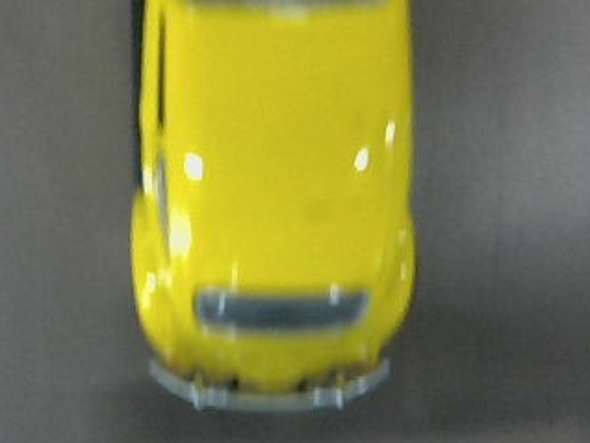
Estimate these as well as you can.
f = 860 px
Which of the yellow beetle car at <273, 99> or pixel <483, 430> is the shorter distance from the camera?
The yellow beetle car at <273, 99>

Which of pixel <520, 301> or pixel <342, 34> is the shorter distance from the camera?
Pixel <342, 34>

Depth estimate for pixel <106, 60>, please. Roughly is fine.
15 cm

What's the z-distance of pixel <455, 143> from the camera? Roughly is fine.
16 cm

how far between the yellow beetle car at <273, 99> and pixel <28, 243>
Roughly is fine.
6 cm

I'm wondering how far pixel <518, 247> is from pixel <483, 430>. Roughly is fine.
4 cm

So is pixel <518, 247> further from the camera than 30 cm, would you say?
Nope

